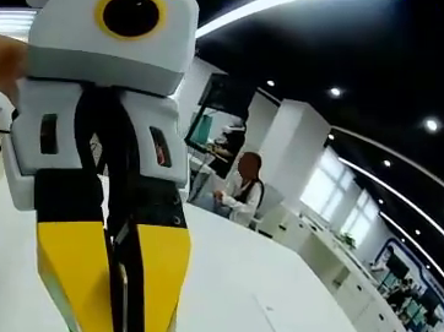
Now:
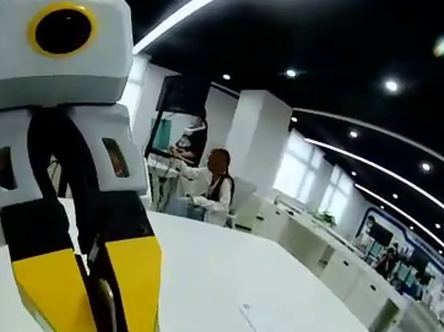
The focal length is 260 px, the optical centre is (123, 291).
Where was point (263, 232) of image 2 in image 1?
[284, 241]
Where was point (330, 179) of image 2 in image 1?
[357, 202]
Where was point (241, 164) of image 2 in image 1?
[272, 172]
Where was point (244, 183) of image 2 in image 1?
[274, 190]
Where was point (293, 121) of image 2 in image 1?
[330, 139]
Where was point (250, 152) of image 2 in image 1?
[283, 161]
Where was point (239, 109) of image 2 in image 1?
[278, 117]
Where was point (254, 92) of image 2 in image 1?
[295, 103]
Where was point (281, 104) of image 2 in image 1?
[320, 120]
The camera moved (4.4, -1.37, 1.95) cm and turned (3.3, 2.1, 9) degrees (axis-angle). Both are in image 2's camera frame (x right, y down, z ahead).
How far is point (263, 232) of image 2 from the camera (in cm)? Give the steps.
In image 1: (284, 241)
Lens distortion: too large to triangulate
Estimated depth ≈ 300.9 cm
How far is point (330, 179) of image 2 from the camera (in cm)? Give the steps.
In image 1: (357, 202)
Lens distortion: too large to triangulate
Estimated depth ≈ 407.3 cm
